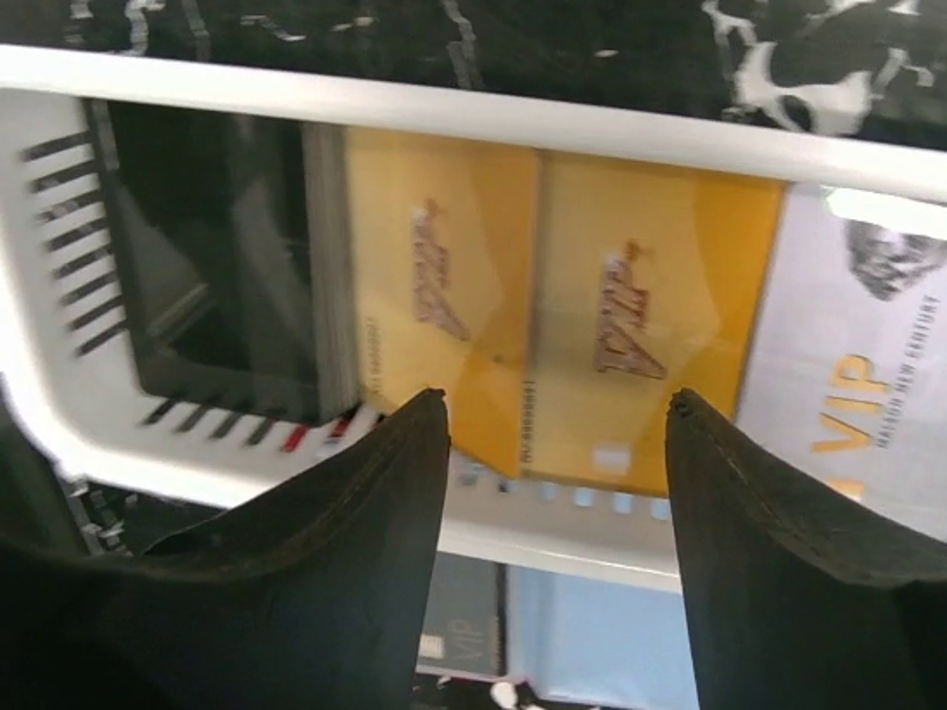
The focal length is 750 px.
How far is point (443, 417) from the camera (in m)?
0.14
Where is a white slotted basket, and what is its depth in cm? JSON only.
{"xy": [11, 185], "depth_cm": 16.2}
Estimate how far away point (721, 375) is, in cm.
16.6
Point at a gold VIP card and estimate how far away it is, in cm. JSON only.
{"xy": [657, 230], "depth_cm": 15.3}
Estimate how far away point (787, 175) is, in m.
0.13
